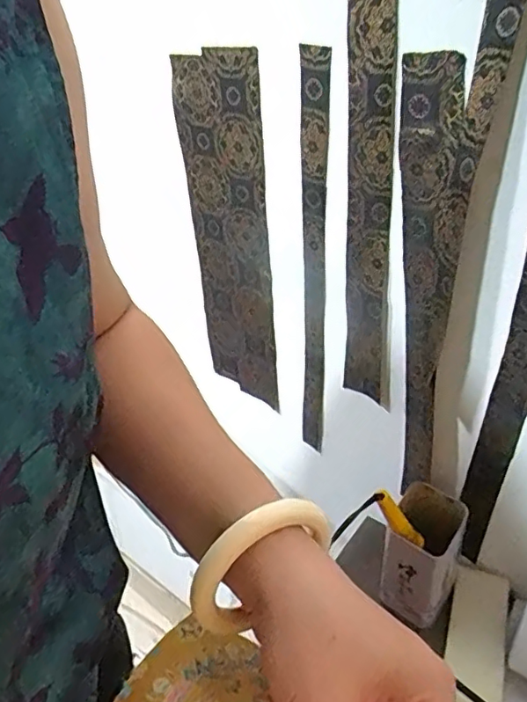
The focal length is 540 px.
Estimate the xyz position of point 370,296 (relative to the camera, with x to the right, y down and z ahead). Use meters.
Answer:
(0.100, -0.050, 0.496)

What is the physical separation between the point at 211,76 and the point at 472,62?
0.26 m

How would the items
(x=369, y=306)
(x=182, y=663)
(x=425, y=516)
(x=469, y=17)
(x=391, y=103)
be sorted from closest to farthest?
(x=182, y=663) → (x=469, y=17) → (x=391, y=103) → (x=369, y=306) → (x=425, y=516)

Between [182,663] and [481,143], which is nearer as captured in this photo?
[182,663]

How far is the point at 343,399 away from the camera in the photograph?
0.59 metres

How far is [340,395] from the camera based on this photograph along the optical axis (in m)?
0.59

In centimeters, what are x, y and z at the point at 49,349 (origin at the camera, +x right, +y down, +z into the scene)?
(-8.1, -0.1, 21.0)

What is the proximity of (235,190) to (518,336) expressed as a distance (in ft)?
1.00

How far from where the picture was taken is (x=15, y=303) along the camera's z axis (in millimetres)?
191

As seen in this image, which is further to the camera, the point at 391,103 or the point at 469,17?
the point at 391,103

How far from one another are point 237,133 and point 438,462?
1.231 feet

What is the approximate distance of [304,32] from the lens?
16.54 inches

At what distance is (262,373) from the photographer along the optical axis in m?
0.66

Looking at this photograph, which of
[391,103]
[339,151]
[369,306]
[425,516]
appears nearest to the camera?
[391,103]

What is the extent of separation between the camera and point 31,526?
20.7 centimetres

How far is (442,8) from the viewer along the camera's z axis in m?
0.35

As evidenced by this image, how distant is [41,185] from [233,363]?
0.49 m

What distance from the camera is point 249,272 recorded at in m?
0.59

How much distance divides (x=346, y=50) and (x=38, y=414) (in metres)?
0.35

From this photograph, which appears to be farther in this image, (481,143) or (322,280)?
(322,280)

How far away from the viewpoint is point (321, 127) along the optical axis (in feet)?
1.47

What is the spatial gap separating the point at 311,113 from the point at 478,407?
0.980ft

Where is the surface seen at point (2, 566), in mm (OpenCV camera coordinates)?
(-90, 74, 197)
